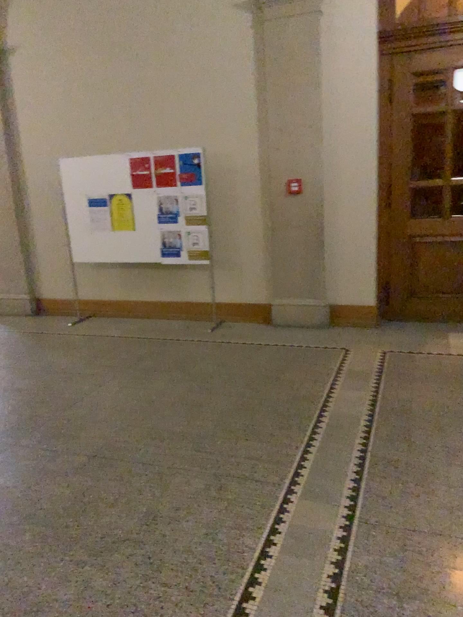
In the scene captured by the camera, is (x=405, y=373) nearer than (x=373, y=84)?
Yes

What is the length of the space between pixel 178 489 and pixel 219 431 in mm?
655

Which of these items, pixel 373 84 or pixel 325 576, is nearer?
pixel 325 576

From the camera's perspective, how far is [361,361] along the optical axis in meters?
4.41

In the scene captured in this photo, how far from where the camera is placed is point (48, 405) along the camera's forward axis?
12.7 feet

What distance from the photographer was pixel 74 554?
2.26 metres

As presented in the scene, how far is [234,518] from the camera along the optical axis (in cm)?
243

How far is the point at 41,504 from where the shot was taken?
2645mm

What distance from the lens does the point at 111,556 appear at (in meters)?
2.24

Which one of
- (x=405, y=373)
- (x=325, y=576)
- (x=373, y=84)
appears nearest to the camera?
(x=325, y=576)

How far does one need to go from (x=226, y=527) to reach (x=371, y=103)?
4.13 meters

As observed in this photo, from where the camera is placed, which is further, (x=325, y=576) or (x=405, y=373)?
(x=405, y=373)

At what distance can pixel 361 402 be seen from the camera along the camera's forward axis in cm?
361

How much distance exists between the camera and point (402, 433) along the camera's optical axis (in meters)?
3.14

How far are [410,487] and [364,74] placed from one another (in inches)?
154

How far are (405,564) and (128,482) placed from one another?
1.45 meters

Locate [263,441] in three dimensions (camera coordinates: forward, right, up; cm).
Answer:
(315, 20, -85)

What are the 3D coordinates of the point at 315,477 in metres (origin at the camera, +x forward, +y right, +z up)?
(2.74, 0.46, -0.94)

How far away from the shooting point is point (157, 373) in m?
4.38

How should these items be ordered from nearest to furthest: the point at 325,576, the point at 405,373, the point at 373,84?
the point at 325,576
the point at 405,373
the point at 373,84

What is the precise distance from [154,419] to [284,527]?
143 cm

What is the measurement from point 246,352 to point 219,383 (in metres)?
0.77

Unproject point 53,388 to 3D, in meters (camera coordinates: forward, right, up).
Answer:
(4.20, -1.45, -0.70)
